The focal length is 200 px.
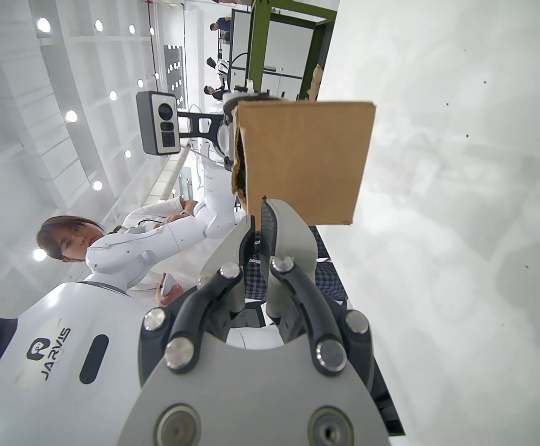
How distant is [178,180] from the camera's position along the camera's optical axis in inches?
237.77

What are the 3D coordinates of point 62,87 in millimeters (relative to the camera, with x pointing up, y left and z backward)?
(2213, 3639, -3312)

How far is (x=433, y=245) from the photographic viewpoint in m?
0.224

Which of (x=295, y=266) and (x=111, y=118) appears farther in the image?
(x=111, y=118)

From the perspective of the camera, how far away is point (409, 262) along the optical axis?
258 millimetres

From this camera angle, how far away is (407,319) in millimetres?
257

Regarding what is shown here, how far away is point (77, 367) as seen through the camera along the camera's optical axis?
26.3 cm

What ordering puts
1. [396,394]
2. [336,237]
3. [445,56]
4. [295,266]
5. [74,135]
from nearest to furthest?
[295,266], [445,56], [396,394], [336,237], [74,135]

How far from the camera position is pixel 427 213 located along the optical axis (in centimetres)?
23.3

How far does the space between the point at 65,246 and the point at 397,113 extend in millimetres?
988

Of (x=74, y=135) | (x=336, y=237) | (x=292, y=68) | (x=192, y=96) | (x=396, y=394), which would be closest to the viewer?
(x=396, y=394)

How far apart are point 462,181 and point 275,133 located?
212 millimetres

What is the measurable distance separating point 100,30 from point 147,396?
20.238 feet

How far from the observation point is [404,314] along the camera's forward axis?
0.860 feet

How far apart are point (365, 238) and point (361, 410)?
1.127 ft

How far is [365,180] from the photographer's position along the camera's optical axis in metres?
0.350

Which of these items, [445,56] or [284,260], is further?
[445,56]

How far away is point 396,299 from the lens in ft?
0.908

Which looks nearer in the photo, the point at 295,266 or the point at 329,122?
the point at 295,266

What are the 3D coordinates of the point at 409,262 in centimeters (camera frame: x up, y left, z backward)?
(-7.0, -19.4, -25.8)

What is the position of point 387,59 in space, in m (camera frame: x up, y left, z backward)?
(0.229, -0.187, -0.288)

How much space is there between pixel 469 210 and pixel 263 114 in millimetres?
225

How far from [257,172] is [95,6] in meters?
6.160
